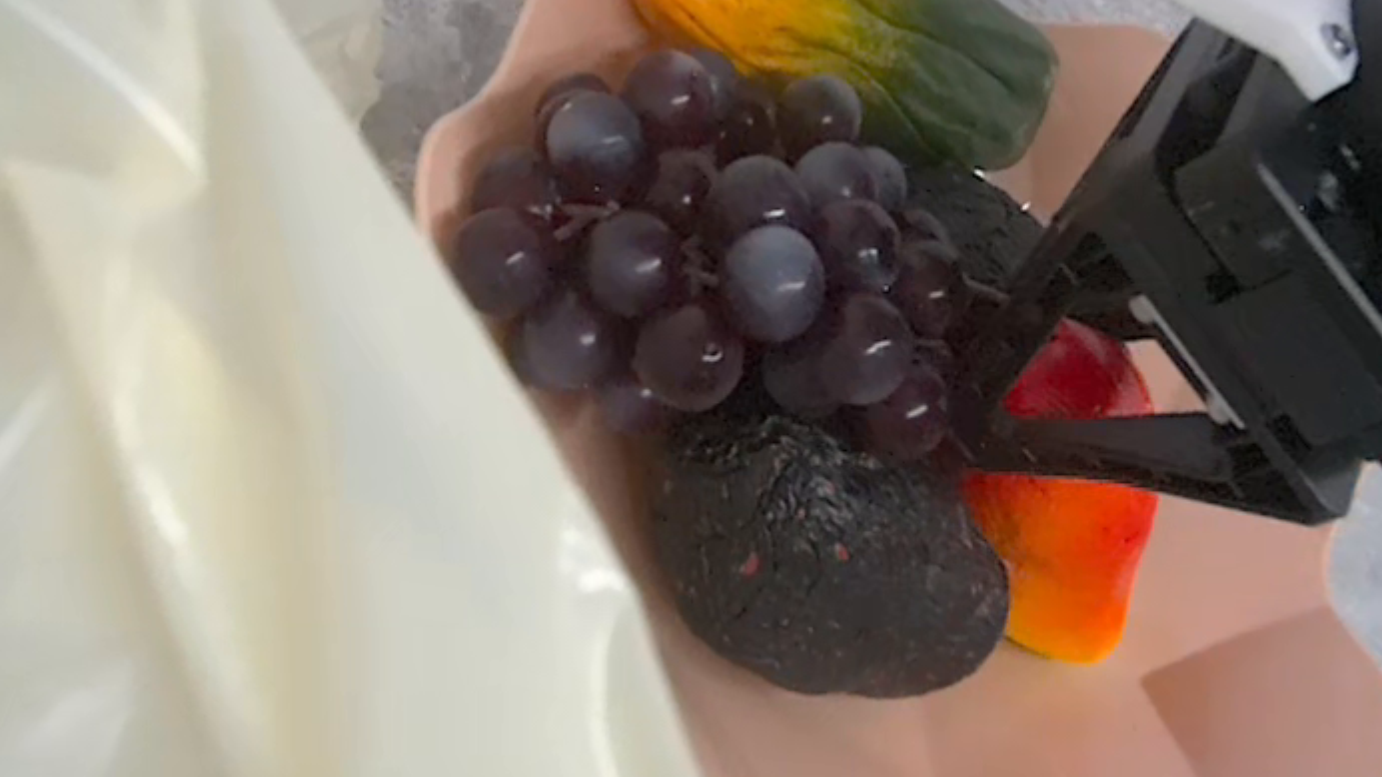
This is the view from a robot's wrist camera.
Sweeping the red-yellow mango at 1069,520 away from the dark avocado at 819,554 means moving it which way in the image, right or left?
right
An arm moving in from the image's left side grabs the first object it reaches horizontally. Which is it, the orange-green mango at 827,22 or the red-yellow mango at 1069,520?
the orange-green mango
